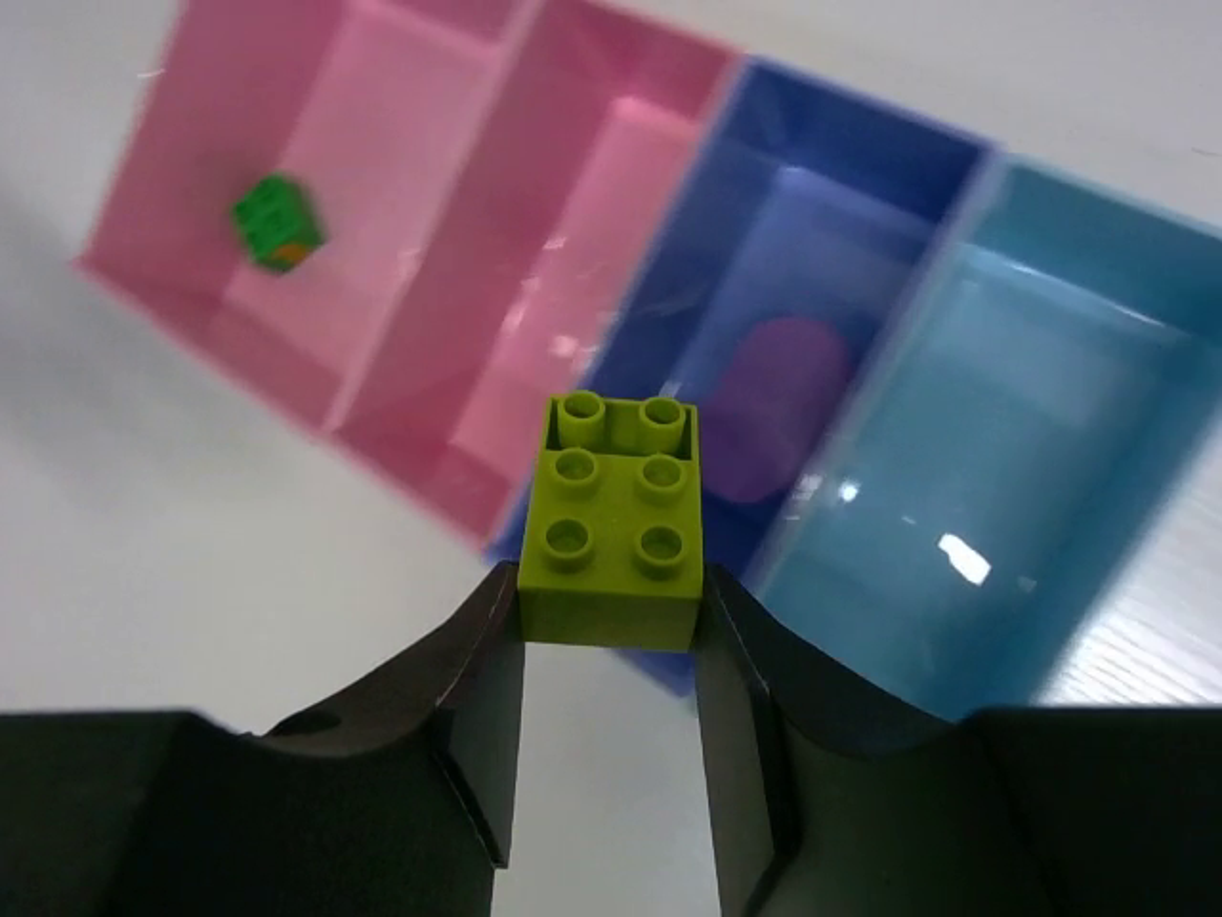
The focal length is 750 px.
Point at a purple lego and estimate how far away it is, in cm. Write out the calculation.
Position in the image: (774, 411)
Edge pixels: (716, 493), (820, 322)
Span in pixels = √((820 - 716)² + (493 - 322)²) = 200 px
Physical span ≈ 6.3 cm
Distance from the camera = focal length · physical span / span in pixels = 750 · 6.3 / 200 = 23.6 cm
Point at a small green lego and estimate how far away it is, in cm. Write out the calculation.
Position in the image: (277, 220)
Edge pixels: (251, 190), (304, 257)
Span in pixels = √((304 - 251)² + (257 - 190)²) = 85 px
Physical span ≈ 3.7 cm
Distance from the camera = focal length · physical span / span in pixels = 750 · 3.7 / 85 = 32.6 cm
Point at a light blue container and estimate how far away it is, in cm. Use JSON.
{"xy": [1032, 363], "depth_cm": 24.2}
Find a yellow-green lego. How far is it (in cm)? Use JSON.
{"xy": [621, 516], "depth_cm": 13.3}
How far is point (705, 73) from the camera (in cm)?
23.4
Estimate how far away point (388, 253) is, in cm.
33.1
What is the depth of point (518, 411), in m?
0.307
